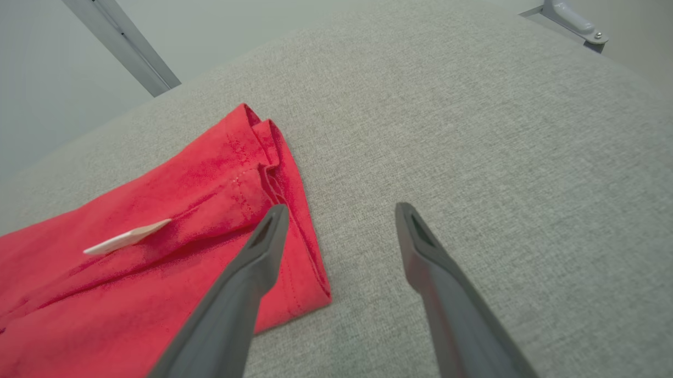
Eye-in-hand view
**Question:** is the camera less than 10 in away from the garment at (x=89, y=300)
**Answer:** Yes

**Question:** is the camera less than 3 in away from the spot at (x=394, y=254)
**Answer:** No

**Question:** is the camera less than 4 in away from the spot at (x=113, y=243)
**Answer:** No

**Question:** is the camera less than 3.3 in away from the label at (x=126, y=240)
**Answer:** No

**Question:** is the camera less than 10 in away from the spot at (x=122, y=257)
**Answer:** Yes

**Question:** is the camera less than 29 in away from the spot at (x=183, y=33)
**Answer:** Yes

